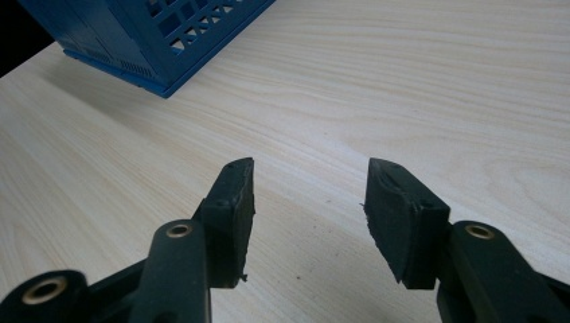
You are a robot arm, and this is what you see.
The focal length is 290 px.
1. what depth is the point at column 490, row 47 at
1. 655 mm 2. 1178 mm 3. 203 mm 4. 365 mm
3. 203 mm
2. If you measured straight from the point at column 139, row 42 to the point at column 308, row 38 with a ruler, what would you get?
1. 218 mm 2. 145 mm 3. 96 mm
2. 145 mm
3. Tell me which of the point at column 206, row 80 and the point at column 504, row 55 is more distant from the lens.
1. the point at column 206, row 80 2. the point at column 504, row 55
1. the point at column 206, row 80
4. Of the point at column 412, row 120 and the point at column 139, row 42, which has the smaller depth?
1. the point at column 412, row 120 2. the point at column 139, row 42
1. the point at column 412, row 120
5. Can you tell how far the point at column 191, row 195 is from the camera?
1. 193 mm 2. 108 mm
1. 193 mm
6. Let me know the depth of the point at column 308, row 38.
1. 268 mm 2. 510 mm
1. 268 mm
